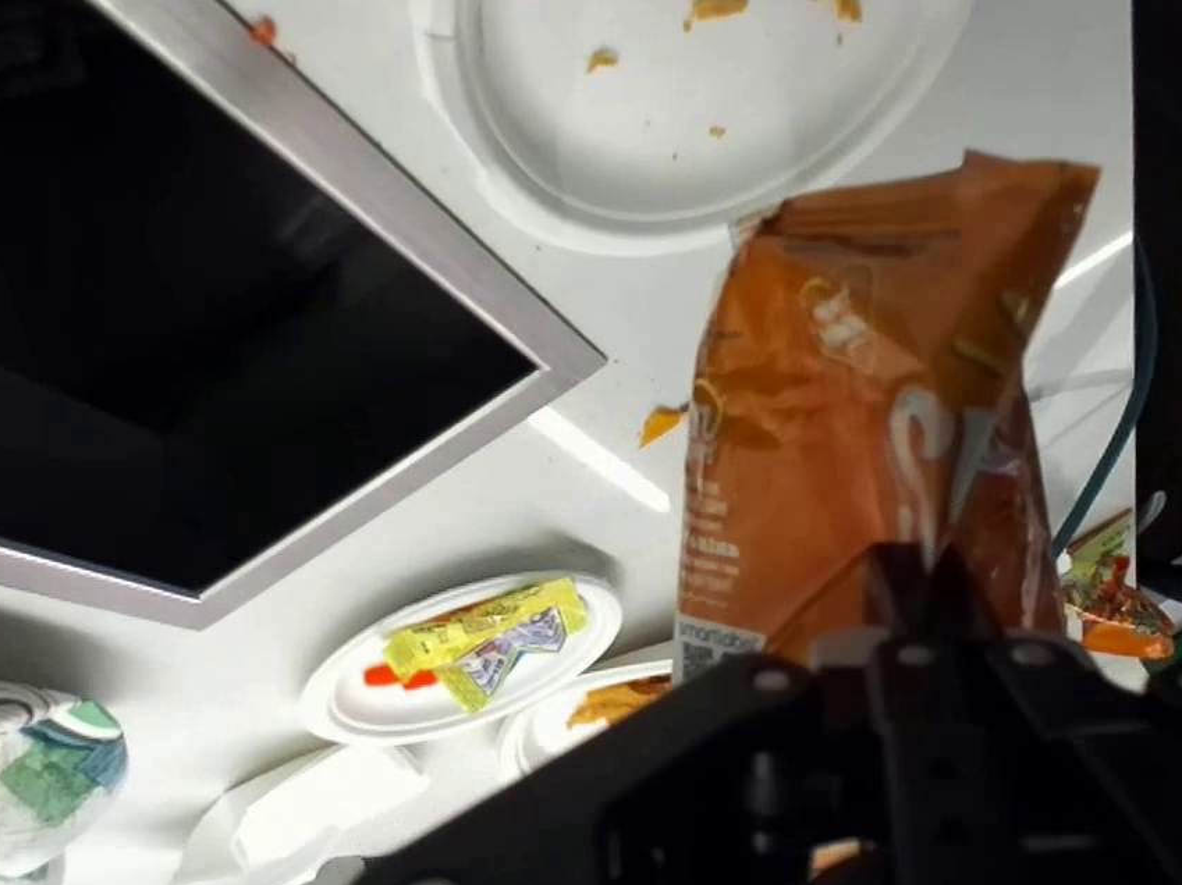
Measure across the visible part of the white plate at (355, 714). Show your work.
Physical size ≈ 14.8 cm
Opposite edges: (300, 712), (620, 606)
Apparent size = √((620 - 300)² + (712 - 606)²) = 337 px
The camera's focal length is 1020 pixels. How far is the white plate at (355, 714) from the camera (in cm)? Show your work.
Depth = focal length · physical size / apparent size = 1020 · 14.8 / 337 = 44.8 cm
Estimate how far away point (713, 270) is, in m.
0.339
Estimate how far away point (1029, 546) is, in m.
0.169
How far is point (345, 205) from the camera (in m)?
0.259
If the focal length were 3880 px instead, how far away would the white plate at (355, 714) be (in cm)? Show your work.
Depth = focal length · physical size / apparent size = 3880 · 14.8 / 337 = 170.4 cm
